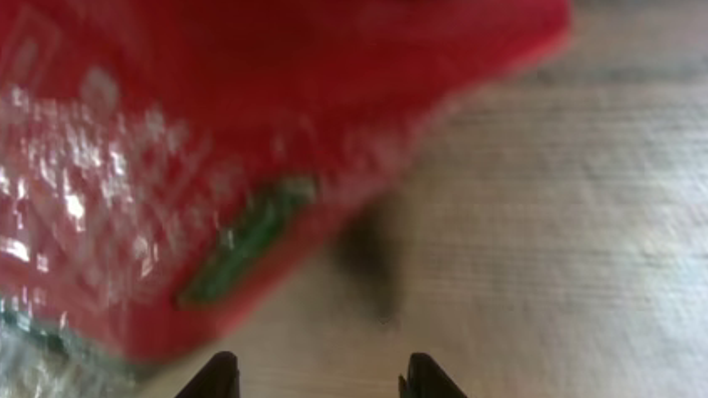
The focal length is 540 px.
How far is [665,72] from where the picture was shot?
2.82 inches

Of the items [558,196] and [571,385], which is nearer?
[558,196]

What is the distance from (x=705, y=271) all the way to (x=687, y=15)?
0.042m

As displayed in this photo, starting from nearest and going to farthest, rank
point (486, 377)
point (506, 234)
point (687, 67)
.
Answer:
1. point (687, 67)
2. point (506, 234)
3. point (486, 377)

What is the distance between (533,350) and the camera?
106 mm

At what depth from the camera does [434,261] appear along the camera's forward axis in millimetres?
97

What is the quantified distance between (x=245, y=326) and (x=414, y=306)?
0.038 meters

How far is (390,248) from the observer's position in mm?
97

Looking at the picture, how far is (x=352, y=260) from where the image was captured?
0.101 m

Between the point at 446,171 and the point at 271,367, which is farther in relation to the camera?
the point at 271,367

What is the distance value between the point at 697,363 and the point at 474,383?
40 mm

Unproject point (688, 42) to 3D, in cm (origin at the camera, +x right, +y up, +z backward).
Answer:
(4.1, 1.9, -6.9)

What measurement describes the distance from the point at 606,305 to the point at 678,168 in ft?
0.093

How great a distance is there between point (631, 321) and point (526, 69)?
2.02 inches

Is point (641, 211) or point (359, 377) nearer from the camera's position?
point (641, 211)

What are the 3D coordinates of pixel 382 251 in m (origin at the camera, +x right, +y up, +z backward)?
(0.005, -0.009, -0.098)

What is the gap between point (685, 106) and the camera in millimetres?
74

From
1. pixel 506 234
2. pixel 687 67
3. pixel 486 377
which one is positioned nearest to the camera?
pixel 687 67

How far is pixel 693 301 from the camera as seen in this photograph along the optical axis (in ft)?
0.301

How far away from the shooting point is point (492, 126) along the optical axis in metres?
0.080

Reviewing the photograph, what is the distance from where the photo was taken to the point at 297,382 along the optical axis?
0.126 metres

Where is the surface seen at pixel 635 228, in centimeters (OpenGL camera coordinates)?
(4.3, -0.4, -8.6)
